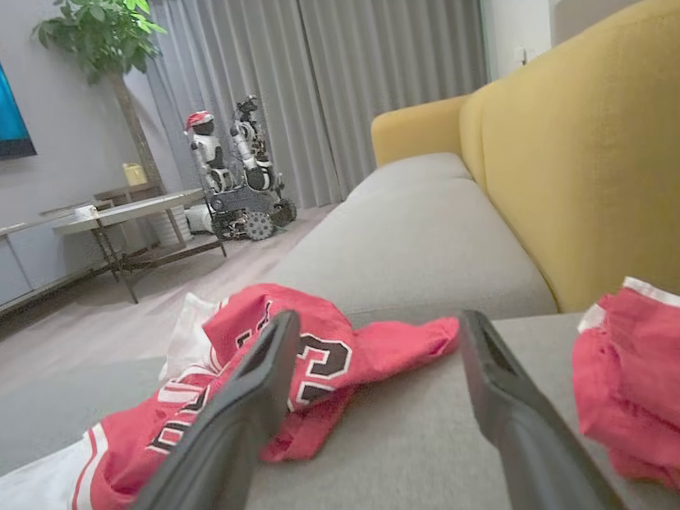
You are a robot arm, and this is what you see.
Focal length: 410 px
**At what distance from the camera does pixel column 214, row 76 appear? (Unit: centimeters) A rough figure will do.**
376 cm, roughly.

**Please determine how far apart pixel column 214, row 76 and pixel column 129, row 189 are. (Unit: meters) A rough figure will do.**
My estimate is 1.43 m.

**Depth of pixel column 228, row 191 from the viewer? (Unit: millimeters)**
Around 3157 mm.

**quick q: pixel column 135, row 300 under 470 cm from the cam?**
Yes

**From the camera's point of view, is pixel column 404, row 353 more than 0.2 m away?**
Yes

